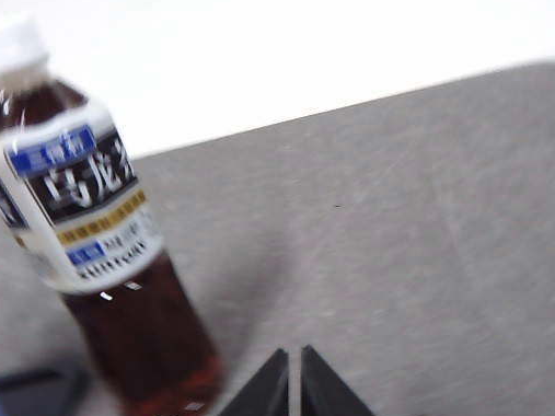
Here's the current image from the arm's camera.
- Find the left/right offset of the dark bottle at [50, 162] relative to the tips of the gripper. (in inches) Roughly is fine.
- 4 in to the left or so.
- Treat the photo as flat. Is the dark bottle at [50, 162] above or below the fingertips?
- The dark bottle at [50, 162] appears above the fingertips in the photo.
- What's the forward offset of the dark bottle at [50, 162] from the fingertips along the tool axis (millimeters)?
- That'd be 89 mm.
